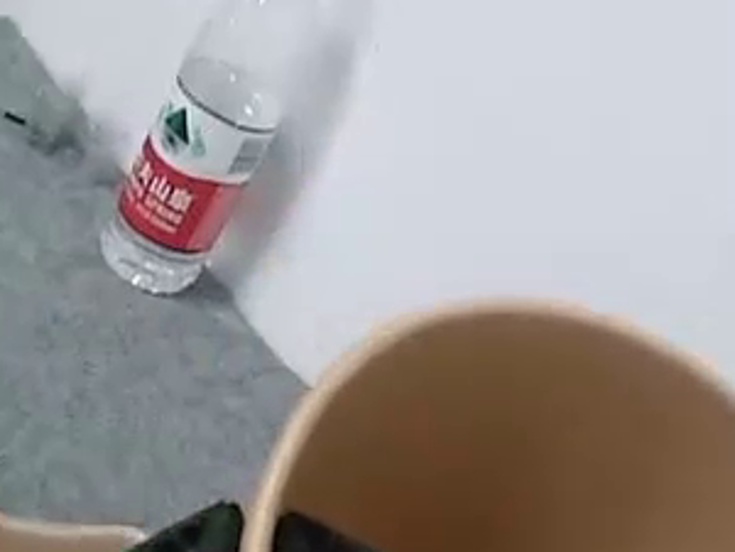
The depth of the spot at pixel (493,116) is 550 millimetres.
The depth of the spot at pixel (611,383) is 176 millimetres.
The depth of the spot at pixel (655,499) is 180 millimetres.
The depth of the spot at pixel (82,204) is 675 millimetres.
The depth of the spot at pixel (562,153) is 534 millimetres.
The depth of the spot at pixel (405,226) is 587 millimetres.
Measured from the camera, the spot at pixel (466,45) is 551 millimetres away.
